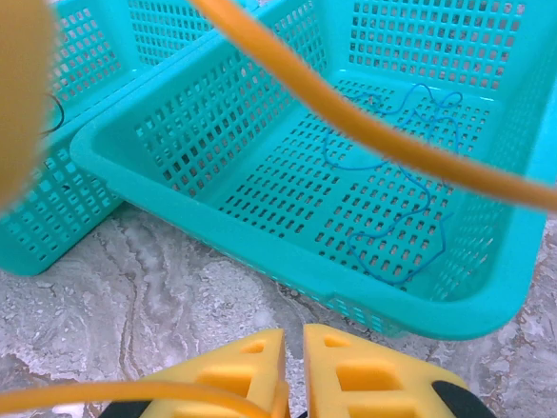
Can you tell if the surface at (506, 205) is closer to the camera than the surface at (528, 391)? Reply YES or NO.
YES
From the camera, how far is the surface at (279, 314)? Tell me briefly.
Seen from the camera, the surface at (279, 314) lies at a depth of 10.0 in.
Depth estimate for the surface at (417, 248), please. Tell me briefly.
Measured from the camera, the surface at (417, 248) is 10.6 in away.
